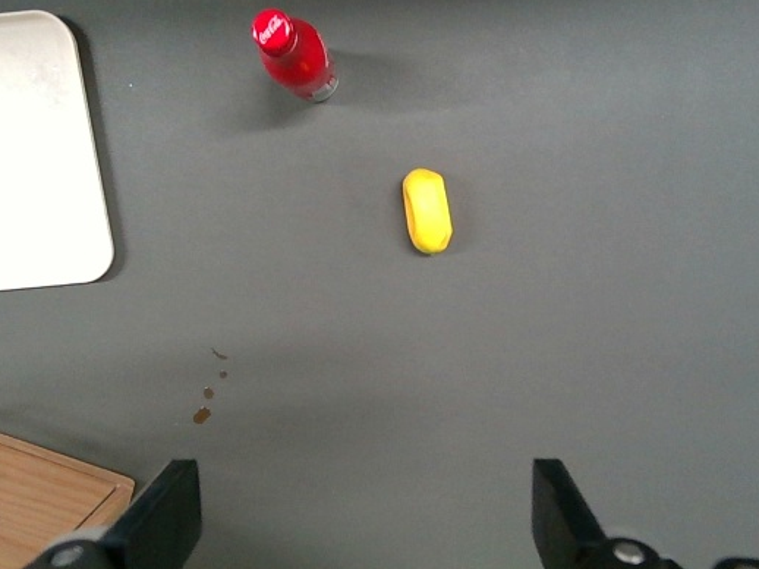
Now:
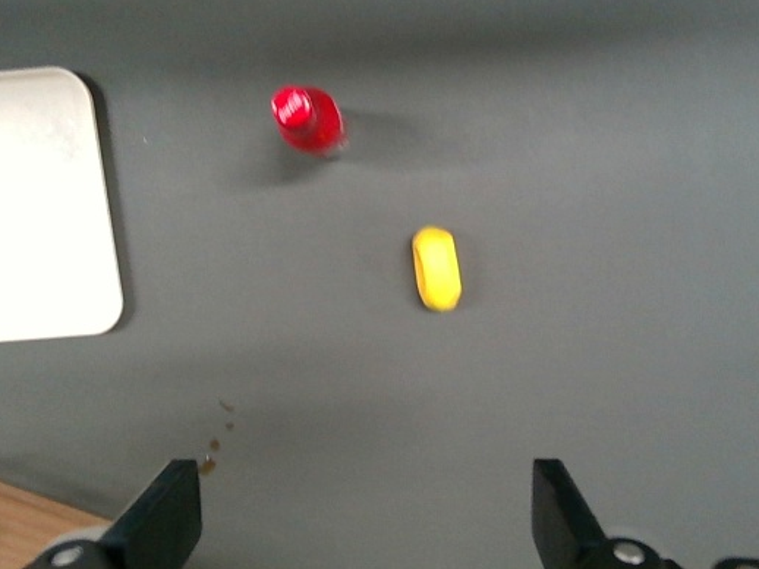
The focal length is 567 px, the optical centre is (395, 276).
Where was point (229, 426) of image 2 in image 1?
[222, 374]
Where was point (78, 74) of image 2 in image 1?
[61, 17]
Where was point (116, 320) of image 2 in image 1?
[107, 267]
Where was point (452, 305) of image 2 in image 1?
[443, 248]
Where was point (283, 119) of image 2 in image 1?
[263, 42]
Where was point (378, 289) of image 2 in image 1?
[369, 234]
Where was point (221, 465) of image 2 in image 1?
[216, 414]
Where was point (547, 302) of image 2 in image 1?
[540, 245]
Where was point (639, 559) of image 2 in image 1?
on the gripper
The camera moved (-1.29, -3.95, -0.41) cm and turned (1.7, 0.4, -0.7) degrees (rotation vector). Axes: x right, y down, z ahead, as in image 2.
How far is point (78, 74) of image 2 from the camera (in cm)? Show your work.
Same point in image 1: (61, 17)
Lens distortion: small
Without the rotation = (61, 17) rotated by (-1.7, -0.4, 0.7) degrees = (63, 32)
Parallax in y = 32 - 74 = -42 px
Pixels from centre = 32 - 276 = -244 px
Depth = (focal length · move down - pixels from centre · move ahead) / parallax = (567 · (-3.95) - (-244) · (-0.41)) / (-42) = (-2239.65 - 100.04) / (-42) = -2339.69 / (-42) = 55.7 cm
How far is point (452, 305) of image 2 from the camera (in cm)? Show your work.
Same point in image 1: (443, 248)
Lens distortion: small
Without the rotation = (443, 248) rotated by (-1.7, -0.4, 0.7) degrees = (439, 265)
Parallax in y = 265 - 305 = -40 px
Pixels from centre = 265 - 276 = -11 px
Depth = (focal length · move down - pixels from centre · move ahead) / parallax = (567 · (-3.95) - (-11) · (-0.41)) / (-40) = (-2239.65 - 4.51) / (-40) = -2244.16 / (-40) = 56.1 cm
